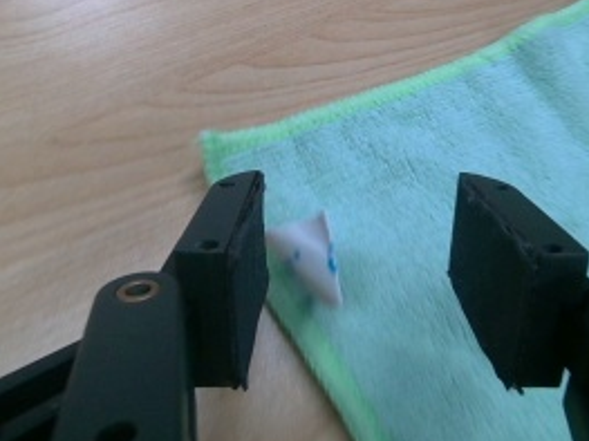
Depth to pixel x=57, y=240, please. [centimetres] About 12.7 centimetres
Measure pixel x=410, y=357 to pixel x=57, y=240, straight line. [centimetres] About 9.5 centimetres
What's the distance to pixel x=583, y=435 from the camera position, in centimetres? About 6.9 centimetres
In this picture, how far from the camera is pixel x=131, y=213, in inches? About 5.2 inches
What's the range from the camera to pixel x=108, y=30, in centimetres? About 16.2 centimetres
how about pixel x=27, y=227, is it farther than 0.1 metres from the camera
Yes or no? Yes
